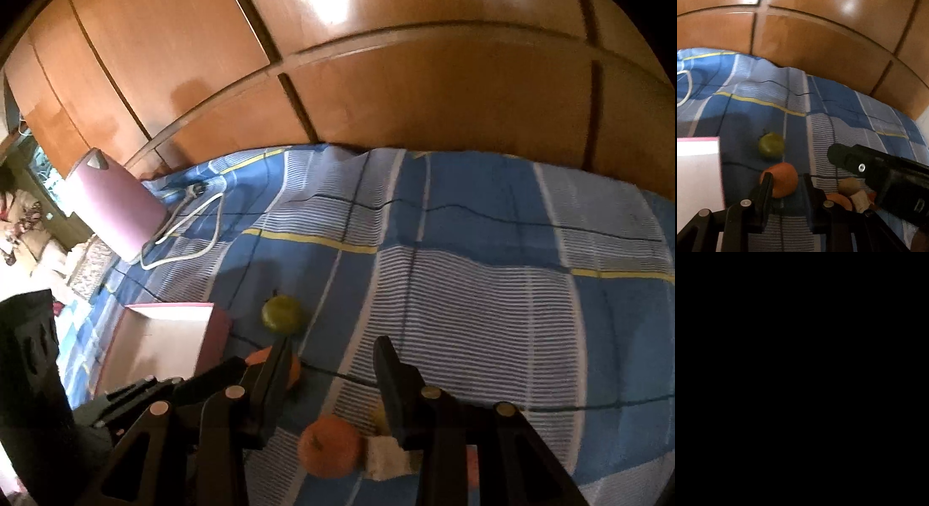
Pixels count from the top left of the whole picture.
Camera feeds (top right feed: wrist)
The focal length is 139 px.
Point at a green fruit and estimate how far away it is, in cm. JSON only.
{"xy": [771, 145], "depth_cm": 15.8}
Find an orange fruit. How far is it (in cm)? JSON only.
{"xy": [784, 182], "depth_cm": 13.7}
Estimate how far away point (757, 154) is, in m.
0.171
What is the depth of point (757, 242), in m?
0.106
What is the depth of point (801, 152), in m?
0.190
